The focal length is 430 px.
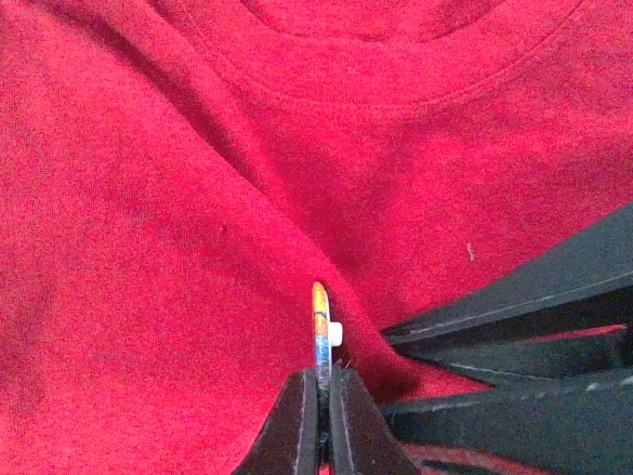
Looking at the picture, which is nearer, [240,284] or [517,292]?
[517,292]

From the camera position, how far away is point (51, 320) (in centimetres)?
13.7

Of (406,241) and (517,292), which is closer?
(517,292)

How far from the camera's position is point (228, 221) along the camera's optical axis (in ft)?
0.444

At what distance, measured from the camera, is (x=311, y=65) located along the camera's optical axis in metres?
0.147

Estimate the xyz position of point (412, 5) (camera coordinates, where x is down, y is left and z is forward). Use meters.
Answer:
(-0.082, -0.034, 0.150)

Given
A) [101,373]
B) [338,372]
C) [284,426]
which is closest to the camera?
[284,426]

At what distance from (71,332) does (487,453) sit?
126 mm

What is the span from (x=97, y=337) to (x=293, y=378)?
3.22 inches

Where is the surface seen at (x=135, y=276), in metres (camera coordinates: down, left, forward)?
(0.013, 0.059, 0.139)

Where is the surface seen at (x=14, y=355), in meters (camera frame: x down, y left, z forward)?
(0.038, 0.098, 0.136)

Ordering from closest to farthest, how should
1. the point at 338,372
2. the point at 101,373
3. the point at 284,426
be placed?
the point at 284,426, the point at 338,372, the point at 101,373

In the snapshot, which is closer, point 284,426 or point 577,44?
point 284,426

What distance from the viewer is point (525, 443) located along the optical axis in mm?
69

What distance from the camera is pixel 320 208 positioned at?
0.461 ft

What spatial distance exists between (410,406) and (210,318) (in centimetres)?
7.1

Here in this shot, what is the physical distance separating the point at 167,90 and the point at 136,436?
0.114 meters

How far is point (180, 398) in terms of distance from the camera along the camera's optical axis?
0.433ft

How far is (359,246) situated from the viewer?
5.44 inches

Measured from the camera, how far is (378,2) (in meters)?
0.151

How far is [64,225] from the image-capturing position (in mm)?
142

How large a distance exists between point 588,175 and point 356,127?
7.9 cm

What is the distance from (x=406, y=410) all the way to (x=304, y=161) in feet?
0.279
